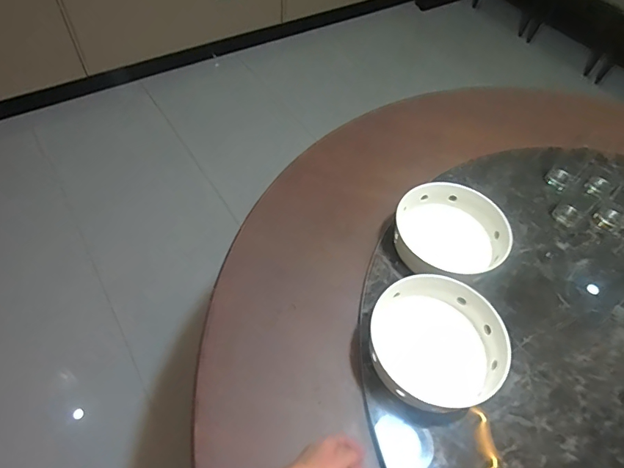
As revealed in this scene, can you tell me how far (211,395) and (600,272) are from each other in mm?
852

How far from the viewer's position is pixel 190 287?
5.814ft

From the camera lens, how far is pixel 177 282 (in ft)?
5.630

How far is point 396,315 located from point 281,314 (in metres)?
0.231

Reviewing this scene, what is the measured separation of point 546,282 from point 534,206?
0.833 feet

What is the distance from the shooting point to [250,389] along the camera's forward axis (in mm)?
751

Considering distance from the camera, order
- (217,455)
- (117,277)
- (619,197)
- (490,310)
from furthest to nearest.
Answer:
1. (117,277)
2. (619,197)
3. (490,310)
4. (217,455)

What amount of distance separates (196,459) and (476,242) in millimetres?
674

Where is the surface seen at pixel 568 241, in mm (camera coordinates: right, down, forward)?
(596, 18, 990)

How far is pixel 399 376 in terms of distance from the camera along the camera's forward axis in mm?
707

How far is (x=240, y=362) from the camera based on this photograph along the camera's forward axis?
77.7 centimetres

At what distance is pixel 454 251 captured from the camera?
877 millimetres

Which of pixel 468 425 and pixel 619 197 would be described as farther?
pixel 619 197

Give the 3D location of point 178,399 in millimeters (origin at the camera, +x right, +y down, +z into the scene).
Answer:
(-236, 292, 751)

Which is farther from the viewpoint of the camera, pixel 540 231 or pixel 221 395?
pixel 540 231

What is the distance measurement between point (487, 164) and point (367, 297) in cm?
49.4

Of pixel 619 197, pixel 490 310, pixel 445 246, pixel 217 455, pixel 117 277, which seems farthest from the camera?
pixel 117 277

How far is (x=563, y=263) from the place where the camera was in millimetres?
953

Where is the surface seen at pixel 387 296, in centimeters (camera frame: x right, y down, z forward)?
(14.1, 11.6, 79.0)

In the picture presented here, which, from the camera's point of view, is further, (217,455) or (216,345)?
(216,345)

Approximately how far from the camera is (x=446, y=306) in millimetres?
826

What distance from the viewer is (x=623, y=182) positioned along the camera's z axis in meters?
1.006

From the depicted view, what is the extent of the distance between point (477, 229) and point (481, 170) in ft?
0.674
